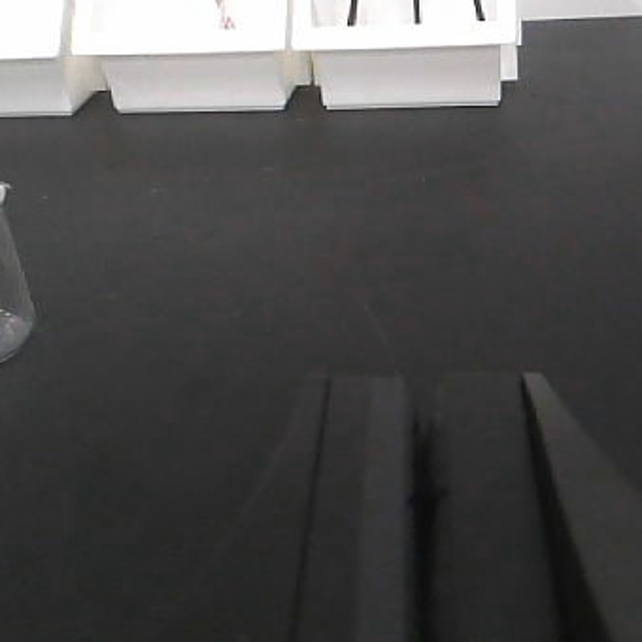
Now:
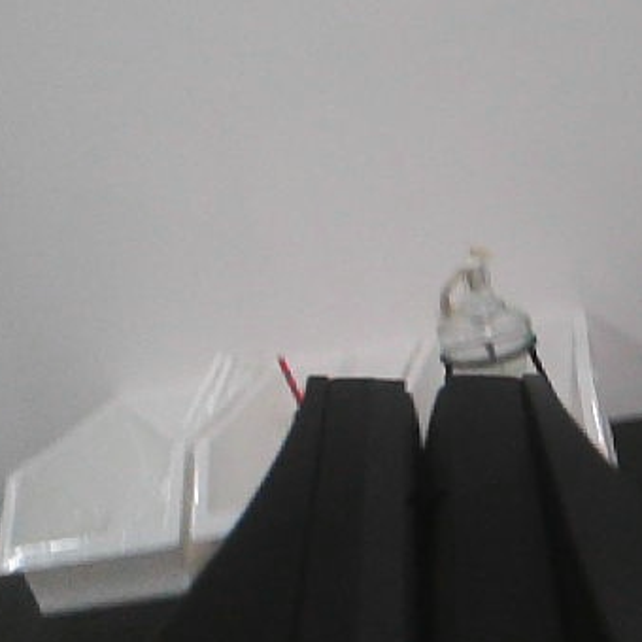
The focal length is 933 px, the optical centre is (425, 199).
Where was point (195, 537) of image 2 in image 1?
[76, 53]
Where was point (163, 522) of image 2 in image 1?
[41, 34]
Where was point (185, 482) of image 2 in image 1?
out of view
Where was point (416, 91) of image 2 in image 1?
out of view
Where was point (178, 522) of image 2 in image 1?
[58, 36]
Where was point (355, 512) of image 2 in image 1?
on the gripper
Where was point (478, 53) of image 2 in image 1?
out of view
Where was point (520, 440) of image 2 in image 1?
on the gripper
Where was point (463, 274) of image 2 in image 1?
out of view
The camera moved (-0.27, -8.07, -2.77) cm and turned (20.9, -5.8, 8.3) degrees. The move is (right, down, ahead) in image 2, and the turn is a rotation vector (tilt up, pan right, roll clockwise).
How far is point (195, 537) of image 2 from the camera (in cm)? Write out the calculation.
In image 1: (76, 53)
Lens distortion: small
Without the rotation = (76, 53) rotated by (-20.9, 5.8, -8.3) degrees = (183, 441)
Disparity in y = 441 - 537 = -96 px
Pixels from centre = 441 - 199 = 242 px
Depth = (focal length * move down - pixels from centre * move ahead) / disparity = (933 * (-8.07) - 242 * (-2.77)) / (-96) = (-7529.31 - (-670.34)) / (-96) = -6858.97 / (-96) = 71.4 cm
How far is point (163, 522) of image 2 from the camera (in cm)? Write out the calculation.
In image 1: (41, 34)
Lens distortion: small
Without the rotation = (41, 34) rotated by (-20.9, 5.8, -8.3) degrees = (149, 427)
Disparity in y = 427 - 522 = -95 px
Pixels from centre = 427 - 199 = 228 px
Depth = (focal length * move down - pixels from centre * move ahead) / disparity = (933 * (-8.07) - 228 * (-2.77)) / (-95) = (-7529.31 - (-631.56)) / (-95) = -6897.75 / (-95) = 72.6 cm
